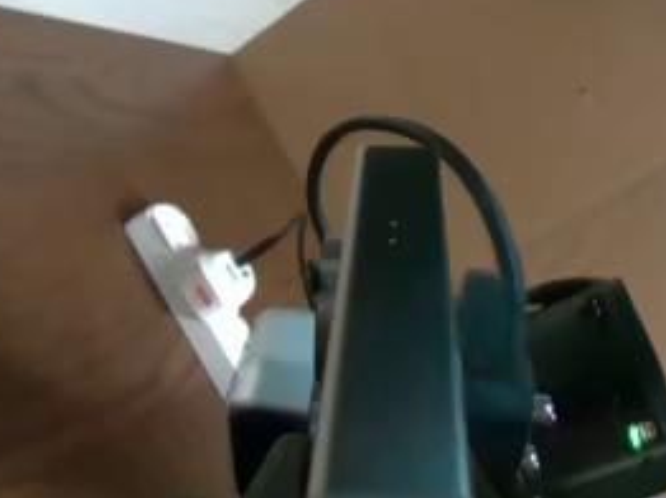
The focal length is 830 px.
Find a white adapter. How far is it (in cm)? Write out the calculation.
Pixel: (202, 278)
Edge pixels: (170, 311), (247, 265)
Size in the image = sqrt((247 - 170)^2 + (311 - 265)^2) = 90 px
Physical size: about 7.0 cm
Distance from the camera = focal length * physical size / size in the image = 830 * 7.0 / 90 = 64.6 cm
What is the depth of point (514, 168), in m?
0.971
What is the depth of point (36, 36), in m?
0.711
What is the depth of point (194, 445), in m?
0.595
